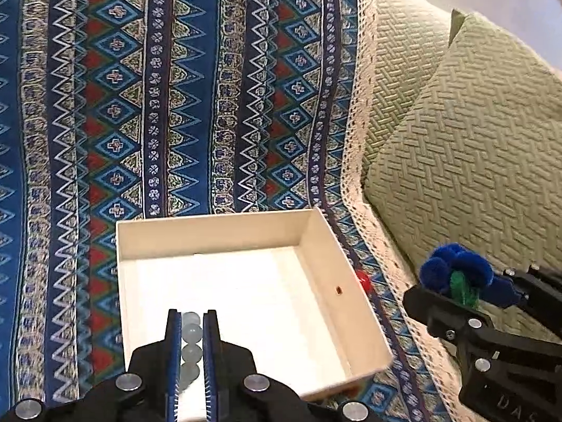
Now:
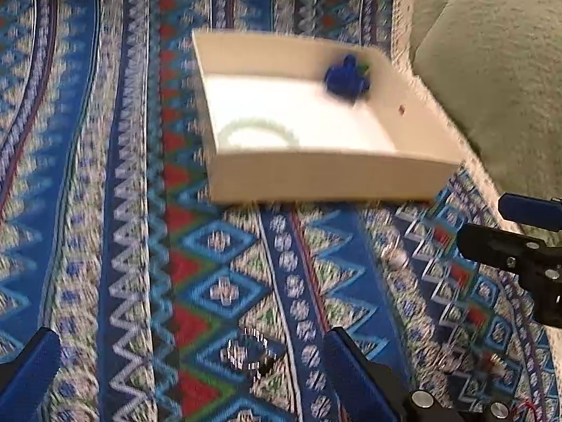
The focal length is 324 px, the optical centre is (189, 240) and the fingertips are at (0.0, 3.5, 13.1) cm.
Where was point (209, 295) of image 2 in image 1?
out of view
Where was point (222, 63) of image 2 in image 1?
[150, 247]
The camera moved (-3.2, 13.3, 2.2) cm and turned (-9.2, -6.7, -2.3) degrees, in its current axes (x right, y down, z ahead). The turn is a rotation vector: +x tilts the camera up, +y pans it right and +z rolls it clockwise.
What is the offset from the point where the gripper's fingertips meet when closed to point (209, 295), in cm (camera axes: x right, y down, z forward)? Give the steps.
In image 1: out of view, so can't triangulate
Depth by eye ≈ 17.9 cm
Right of the camera = (x - centre x) × depth / focal length = (209 - 189) × 17.9 / 324 = 1.1 cm
Down from the camera = (y - centre y) × depth / focal length = (295 - 240) × 17.9 / 324 = 3.0 cm
From the fingertips = (right, down, depth) - fingertips = (1.1, 3.0, 17.9) - (0.0, 3.5, 13.1) = (1.1, -0.5, 4.8) cm
Between the fingers? no
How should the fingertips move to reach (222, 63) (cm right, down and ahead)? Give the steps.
In image 1: (150, 247)
Lens distortion: too large to triangulate
Depth by eye ≈ 28.9 cm
Right of the camera ≈ 3.3 cm
Down from the camera ≈ -17.8 cm
From the fingertips = (right, down, depth) - fingertips = (3.3, -17.8, 28.9) - (0.0, 3.5, 13.1) = (3.3, -21.3, 15.8) cm
Between the fingers? no
